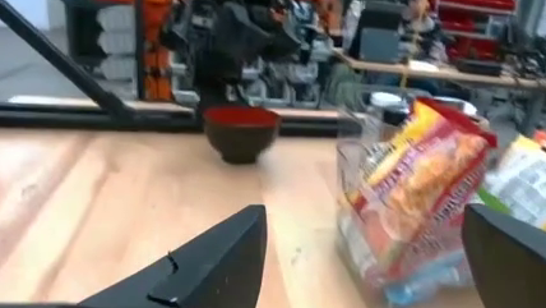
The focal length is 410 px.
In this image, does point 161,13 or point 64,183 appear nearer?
point 64,183

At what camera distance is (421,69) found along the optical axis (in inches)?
92.39

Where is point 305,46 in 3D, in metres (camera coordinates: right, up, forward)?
(0.049, 0.156, 0.594)

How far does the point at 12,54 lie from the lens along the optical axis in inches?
162.65

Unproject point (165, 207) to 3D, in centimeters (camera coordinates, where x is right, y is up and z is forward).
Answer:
(-12.0, -6.1, 48.8)

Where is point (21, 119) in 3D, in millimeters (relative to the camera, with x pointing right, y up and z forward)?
(-386, 54, 685)

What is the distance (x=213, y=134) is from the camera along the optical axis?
23.32 inches

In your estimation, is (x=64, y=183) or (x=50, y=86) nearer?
(x=64, y=183)

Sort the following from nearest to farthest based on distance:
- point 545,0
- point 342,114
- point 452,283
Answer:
point 452,283 < point 342,114 < point 545,0

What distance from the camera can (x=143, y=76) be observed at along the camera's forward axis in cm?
276.3

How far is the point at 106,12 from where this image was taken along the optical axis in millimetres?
2673

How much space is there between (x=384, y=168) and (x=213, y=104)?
42.2 centimetres

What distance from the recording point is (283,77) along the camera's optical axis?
8.089ft

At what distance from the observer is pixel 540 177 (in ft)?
1.204

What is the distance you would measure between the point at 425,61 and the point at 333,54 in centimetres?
64.2

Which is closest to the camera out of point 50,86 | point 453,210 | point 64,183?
point 453,210

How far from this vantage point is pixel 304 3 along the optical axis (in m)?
2.223

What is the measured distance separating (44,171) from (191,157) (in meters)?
0.185

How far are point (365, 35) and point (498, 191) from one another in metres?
2.056

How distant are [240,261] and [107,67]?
308.0 cm

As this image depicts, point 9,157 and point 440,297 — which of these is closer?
point 440,297

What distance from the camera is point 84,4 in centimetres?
353.6

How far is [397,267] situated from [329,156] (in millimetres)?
363
